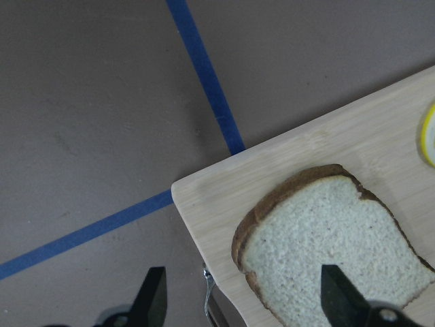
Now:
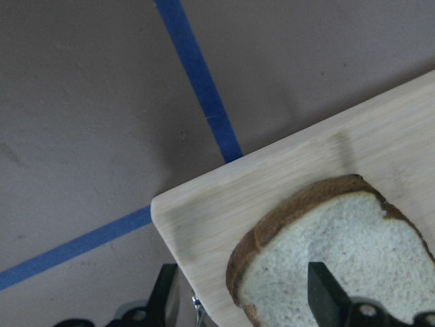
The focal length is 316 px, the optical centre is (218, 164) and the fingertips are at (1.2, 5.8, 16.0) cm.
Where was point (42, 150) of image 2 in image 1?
[88, 142]
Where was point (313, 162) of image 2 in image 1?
[301, 153]
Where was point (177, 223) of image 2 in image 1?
[193, 202]
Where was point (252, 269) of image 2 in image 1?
[252, 239]
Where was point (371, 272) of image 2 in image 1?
[352, 247]
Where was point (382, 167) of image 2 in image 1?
[358, 158]
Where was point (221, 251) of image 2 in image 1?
[228, 226]
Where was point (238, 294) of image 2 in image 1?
[241, 261]
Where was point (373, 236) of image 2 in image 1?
[352, 215]
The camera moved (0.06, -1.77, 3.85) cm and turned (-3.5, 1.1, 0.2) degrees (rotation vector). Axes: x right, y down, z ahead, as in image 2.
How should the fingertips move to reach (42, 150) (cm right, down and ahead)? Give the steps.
Same point in image 1: (88, 142)
Lens distortion: small
Corrected for the turn = (88, 142) rotated by (3.5, -1.1, -0.2) degrees = (80, 123)
Shift in x = 80 - 42 = 38 px
Pixels from centre = 80 - 218 = -138 px
Depth = (focal length * move right - pixels from centre * move ahead) / shift = (316 * 0.06 - (-138) * 3.85) / 38 = (18.96 - (-531.3)) / 38 = 550.26 / 38 = 14.5 cm
Right of the camera = (x - centre x) * depth / focal length = (42 - 218) * 14.5 / 316 = -8.1 cm
Down from the camera = (y - centre y) * depth / focal length = (150 - 164) * 14.5 / 316 = -0.6 cm
From the fingertips = (right, down, depth) - fingertips = (-8.1, -0.6, 14.5) - (1.2, 5.8, 16.0) = (-9.3, -6.4, -1.5) cm
Between the fingers? no
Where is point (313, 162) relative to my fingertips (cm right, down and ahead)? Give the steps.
Same point in image 1: (301, 153)
Lens distortion: small
Corrected for the turn = (301, 153) rotated by (3.5, -1.1, -0.2) degrees = (295, 133)
Shift in y = 133 - 162 = -29 px
Pixels from centre = 133 - 164 = -31 px
Depth = (focal length * move down - pixels from centre * move ahead) / shift = (316 * (-1.77) - (-31) * 3.85) / (-29) = (-559.32 - (-119.35)) / (-29) = -439.97 / (-29) = 15.2 cm
Right of the camera = (x - centre x) * depth / focal length = (313 - 218) * 15.2 / 316 = 4.6 cm
Down from the camera = (y - centre y) * depth / focal length = (162 - 164) * 15.2 / 316 = -0.1 cm
From the fingertips = (right, down, depth) - fingertips = (4.6, -0.1, 15.2) - (1.2, 5.8, 16.0) = (3.4, -5.9, -0.8) cm
Between the fingers? no
